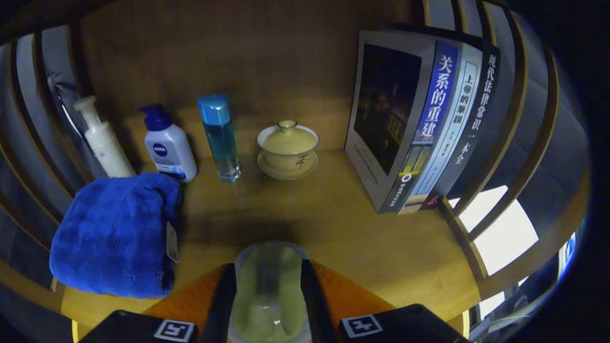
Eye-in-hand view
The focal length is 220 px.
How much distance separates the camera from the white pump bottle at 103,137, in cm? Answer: 21 cm
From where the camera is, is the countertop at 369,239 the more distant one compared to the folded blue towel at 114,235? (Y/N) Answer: Y
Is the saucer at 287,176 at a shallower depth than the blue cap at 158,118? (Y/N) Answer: N
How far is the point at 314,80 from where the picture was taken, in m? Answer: 0.30 m
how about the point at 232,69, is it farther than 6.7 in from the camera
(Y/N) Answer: Y
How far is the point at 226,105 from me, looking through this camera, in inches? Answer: 9 in
